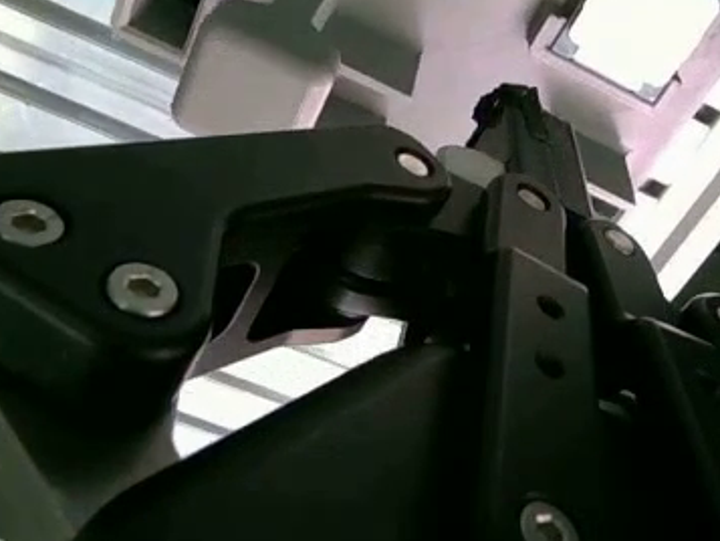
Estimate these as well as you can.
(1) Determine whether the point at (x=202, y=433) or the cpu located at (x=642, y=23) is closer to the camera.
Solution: The cpu located at (x=642, y=23)
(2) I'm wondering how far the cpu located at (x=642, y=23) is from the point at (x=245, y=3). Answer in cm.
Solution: 16.1 cm
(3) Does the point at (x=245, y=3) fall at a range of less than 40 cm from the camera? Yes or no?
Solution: Yes
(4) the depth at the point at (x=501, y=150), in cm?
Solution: 14.6 cm
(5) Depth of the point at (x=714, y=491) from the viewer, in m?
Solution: 0.076 m
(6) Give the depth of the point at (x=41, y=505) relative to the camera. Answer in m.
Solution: 0.074 m
